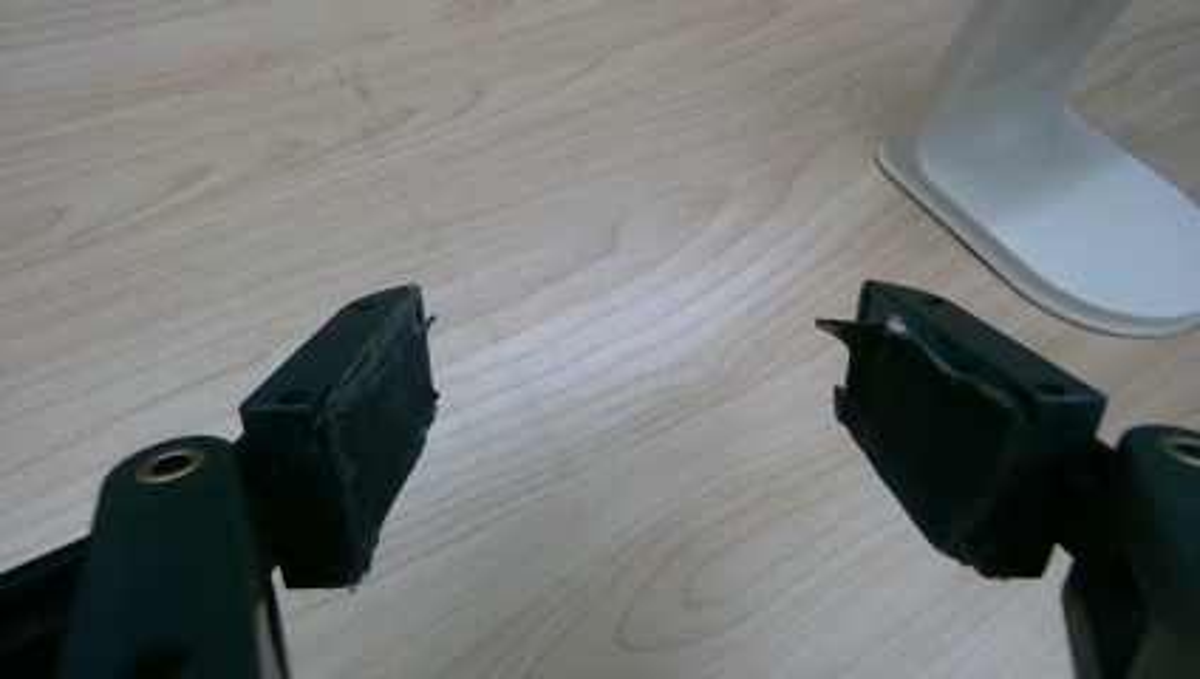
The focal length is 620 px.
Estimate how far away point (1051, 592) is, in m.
0.180
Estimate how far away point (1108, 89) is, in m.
0.324
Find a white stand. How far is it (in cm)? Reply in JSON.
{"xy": [1068, 216], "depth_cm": 25.2}
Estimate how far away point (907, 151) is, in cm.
26.2
